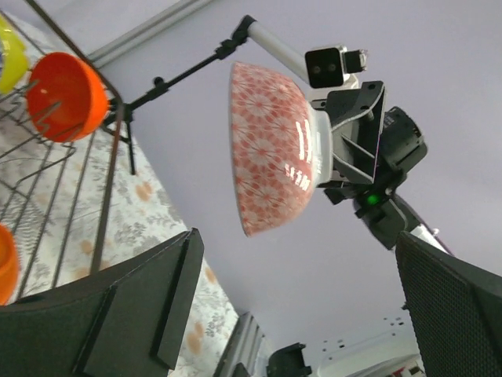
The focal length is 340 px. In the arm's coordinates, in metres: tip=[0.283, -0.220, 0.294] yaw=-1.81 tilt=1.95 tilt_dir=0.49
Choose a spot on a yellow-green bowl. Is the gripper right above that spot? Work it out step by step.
Yellow-green bowl: pixel (9, 47)
Going straight down, the gripper lands: left of the image
Error right in the image ≈ -0.282 m (measured in the arm's xy plane; from this camera angle, the point appears right of the landing spot)
Error up in the image ≈ 0.201 m
Image right, in the arm's axes = (cos(yaw), sin(yaw)) = (cos(-1.81), sin(-1.81)) = (-0.237, -0.972)
Image up, in the arm's axes = (-sin(yaw), cos(yaw)) = (0.972, -0.237)
Move = error right × image right + error up × image up = -0.282 × (-0.237, -0.972) + 0.201 × (0.972, -0.237) = (0.262, 0.226) m
Goal = tip + move = (0.283, -0.220) + (0.262, 0.226) = (0.545, 0.006) m
Distance to move = √(0.262² + 0.226²) = 0.346 m
Lined up (within 0.02 m)? 0.346 ≥ 0.02, so no
